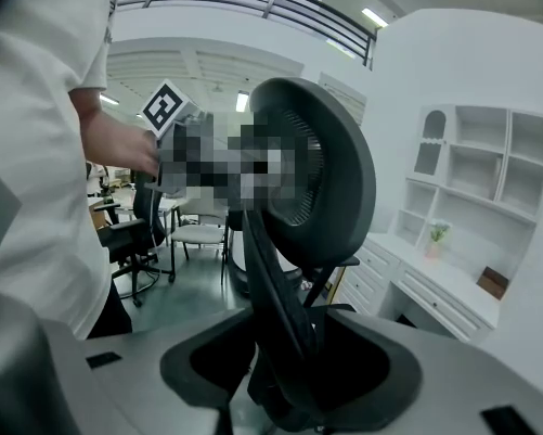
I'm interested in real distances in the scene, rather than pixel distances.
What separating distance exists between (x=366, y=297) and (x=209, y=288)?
4.249 ft

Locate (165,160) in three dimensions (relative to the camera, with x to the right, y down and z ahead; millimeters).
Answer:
(-153, -83, 213)

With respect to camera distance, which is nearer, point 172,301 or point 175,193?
point 175,193

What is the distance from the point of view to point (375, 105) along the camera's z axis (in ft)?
5.263

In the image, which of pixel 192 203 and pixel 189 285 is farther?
pixel 192 203

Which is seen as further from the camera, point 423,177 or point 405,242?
point 405,242

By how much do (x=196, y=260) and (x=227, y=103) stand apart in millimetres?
2756

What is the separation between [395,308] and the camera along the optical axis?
0.968 meters

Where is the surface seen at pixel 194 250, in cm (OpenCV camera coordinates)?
(-93.5, 37.9, 188.6)

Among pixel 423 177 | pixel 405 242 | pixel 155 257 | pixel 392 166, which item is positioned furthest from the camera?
pixel 155 257

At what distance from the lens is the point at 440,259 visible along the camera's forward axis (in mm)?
780

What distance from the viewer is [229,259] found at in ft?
5.121

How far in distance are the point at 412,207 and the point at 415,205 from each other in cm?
3.3

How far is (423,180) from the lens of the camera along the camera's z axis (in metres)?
0.899

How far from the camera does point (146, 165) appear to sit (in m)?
0.239

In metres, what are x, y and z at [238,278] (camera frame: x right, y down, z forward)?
(-0.279, 0.502, 1.307)

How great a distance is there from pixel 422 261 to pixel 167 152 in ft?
4.046

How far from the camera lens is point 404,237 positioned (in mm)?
1098

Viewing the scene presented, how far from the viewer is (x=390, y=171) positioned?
4.442 feet

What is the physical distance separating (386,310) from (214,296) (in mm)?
1394

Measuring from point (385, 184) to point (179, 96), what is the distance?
177.3 centimetres

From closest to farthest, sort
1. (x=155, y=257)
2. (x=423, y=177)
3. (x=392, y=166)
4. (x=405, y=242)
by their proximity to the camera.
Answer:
(x=423, y=177) → (x=405, y=242) → (x=392, y=166) → (x=155, y=257)

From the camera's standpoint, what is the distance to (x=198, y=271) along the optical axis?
60.81 inches
